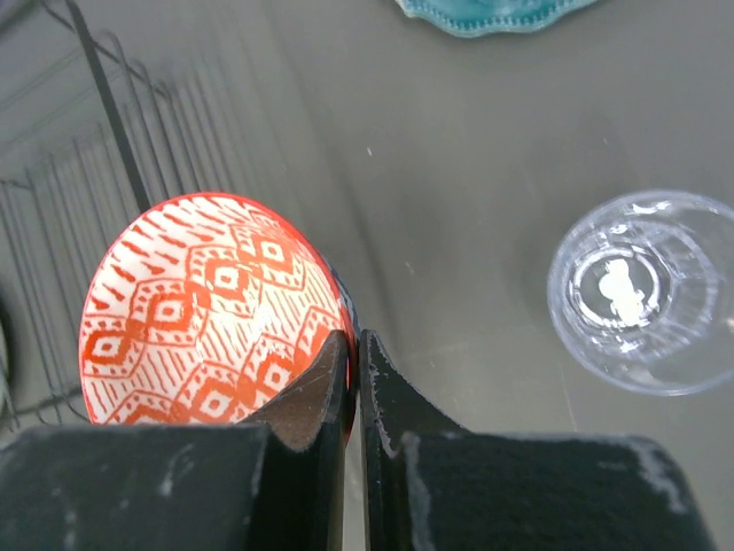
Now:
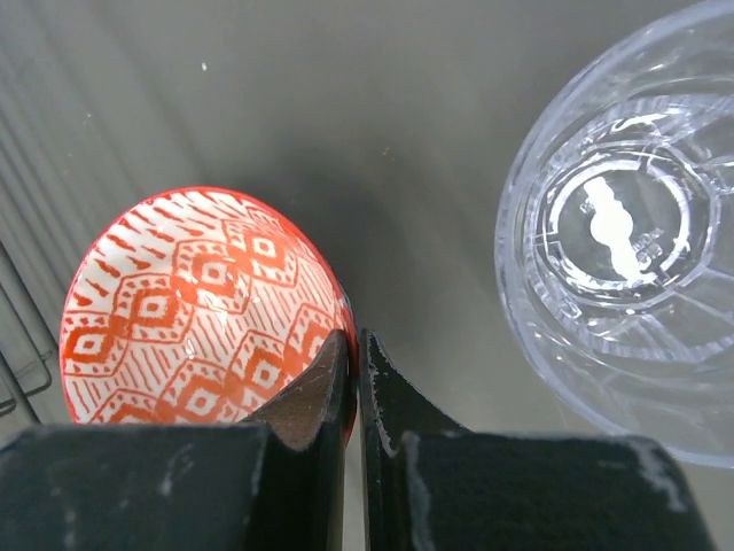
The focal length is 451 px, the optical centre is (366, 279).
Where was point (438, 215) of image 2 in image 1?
[508, 266]
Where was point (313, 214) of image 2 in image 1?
[428, 255]
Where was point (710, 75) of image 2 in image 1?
[675, 210]
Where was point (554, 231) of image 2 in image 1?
[577, 285]
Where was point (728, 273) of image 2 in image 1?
[679, 324]
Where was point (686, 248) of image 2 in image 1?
[656, 306]
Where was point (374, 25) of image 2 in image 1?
[484, 151]
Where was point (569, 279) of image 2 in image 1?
[584, 316]
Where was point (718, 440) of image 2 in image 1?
[667, 427]
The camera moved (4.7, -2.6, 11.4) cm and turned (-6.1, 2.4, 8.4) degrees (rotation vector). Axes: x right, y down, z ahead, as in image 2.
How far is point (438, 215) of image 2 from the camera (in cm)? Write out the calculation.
Same point in image 1: (508, 266)
Lens distortion: small
Without the rotation = (508, 266) rotated by (6.1, -2.4, -8.4) degrees = (482, 199)
Disparity in x = 482 - 438 = 44 px
Pixels from centre = 482 - 366 = 116 px
Depth = (focal length * move right - pixels from centre * move ahead) / disparity = (451 * 4.7 - 116 * 11.4) / 44 = (2119.7 - 1322.4) / 44 = 797.3 / 44 = 18.1 cm
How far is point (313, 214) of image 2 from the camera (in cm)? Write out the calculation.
Same point in image 1: (428, 255)
Lens distortion: small
Without the rotation = (428, 255) rotated by (6.1, -2.4, -8.4) degrees = (402, 199)
Disparity in x = 402 - 313 = 89 px
Pixels from centre = 402 - 366 = 36 px
Depth = (focal length * move right - pixels from centre * move ahead) / disparity = (451 * 4.7 - 36 * 11.4) / 89 = (2119.7 - 410.4) / 89 = 1709.3 / 89 = 19.2 cm
